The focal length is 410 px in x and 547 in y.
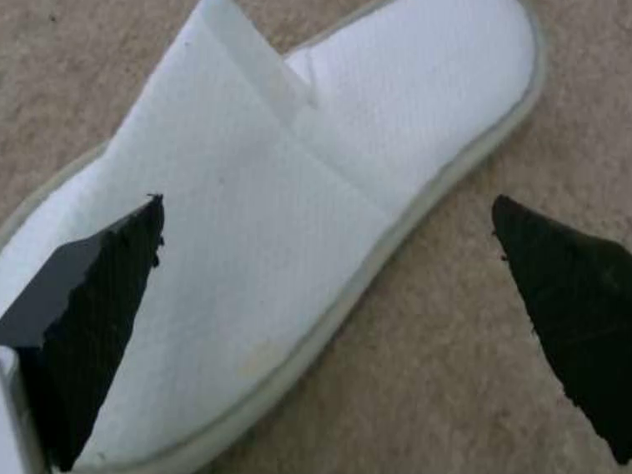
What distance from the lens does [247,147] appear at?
0.151 m

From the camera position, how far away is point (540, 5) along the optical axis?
0.250m

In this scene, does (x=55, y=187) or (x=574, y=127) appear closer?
(x=55, y=187)

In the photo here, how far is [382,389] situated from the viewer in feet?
0.519

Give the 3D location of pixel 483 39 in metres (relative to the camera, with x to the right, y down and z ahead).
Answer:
(0.081, -0.072, 0.197)

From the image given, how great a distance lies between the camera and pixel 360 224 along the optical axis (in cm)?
16.6

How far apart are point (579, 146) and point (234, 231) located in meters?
0.177

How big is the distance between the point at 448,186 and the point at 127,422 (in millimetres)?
147

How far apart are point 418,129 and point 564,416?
10.2 cm

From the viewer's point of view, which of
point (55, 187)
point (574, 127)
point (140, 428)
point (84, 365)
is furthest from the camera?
point (574, 127)

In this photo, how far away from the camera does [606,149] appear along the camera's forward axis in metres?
0.209

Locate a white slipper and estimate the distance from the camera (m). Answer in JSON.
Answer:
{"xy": [271, 223], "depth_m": 0.152}

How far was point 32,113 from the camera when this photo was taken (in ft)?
0.625

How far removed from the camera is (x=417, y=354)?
0.538 ft

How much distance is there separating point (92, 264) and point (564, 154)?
0.214m

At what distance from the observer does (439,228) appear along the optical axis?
7.34 inches

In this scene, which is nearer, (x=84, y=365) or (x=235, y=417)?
(x=84, y=365)

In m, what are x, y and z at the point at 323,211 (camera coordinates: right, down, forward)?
(0.003, -0.008, 0.161)
